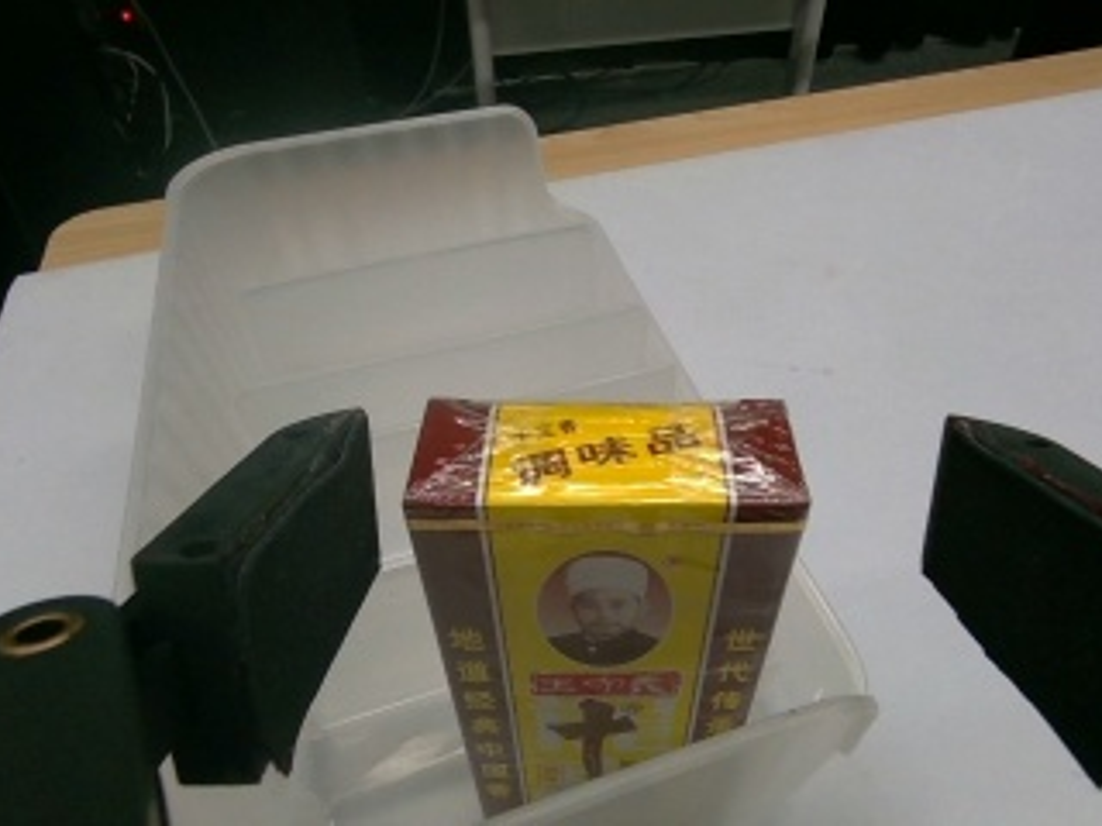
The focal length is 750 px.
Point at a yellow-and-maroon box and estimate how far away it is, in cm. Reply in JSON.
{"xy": [607, 517], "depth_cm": 10.9}
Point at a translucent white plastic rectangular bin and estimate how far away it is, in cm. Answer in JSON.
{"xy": [383, 273], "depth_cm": 25.7}
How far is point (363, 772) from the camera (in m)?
0.20
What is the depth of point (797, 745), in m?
0.13
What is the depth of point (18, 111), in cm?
107.2
